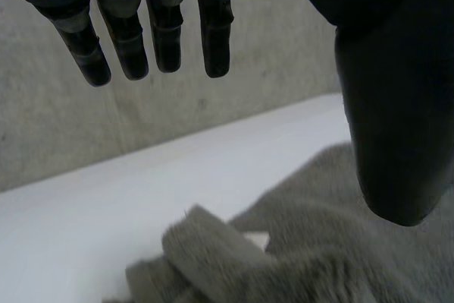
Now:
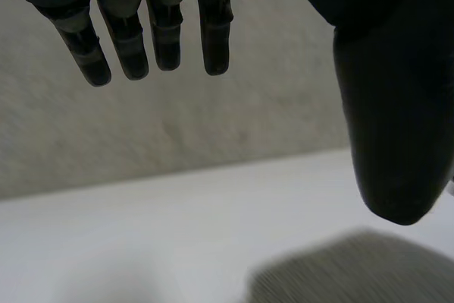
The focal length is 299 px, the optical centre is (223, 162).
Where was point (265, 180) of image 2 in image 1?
[230, 143]
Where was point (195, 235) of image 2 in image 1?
[160, 205]
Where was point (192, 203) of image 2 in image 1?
[156, 176]
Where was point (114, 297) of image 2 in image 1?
[77, 278]
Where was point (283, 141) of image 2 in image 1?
[245, 102]
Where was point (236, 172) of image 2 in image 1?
[200, 140]
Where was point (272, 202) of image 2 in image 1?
[236, 162]
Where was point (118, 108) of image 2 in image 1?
[64, 90]
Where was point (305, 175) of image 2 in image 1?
[269, 132]
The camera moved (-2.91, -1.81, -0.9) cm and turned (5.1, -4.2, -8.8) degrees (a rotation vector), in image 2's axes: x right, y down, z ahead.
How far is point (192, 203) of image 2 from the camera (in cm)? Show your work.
Same point in image 1: (156, 176)
Lens distortion: small
Without the rotation = (156, 176) rotated by (-5.1, 4.2, 8.8) degrees = (175, 194)
Shift in x = 175 - 192 = -17 px
Pixels from centre = 175 - 223 = -48 px
Depth = (focal length * move right - pixels from centre * move ahead) / shift = (299 * (-2.91) - (-48) * (-0.9)) / (-17) = (-870.09 - 43.2) / (-17) = -913.29 / (-17) = 53.7 cm
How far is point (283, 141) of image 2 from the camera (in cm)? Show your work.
Same point in image 1: (245, 102)
Lens distortion: small
Without the rotation = (245, 102) rotated by (-5.1, 4.2, 8.8) degrees = (274, 134)
Shift in x = 274 - 283 = -9 px, too small to triangulate
Depth: about 81.9 cm
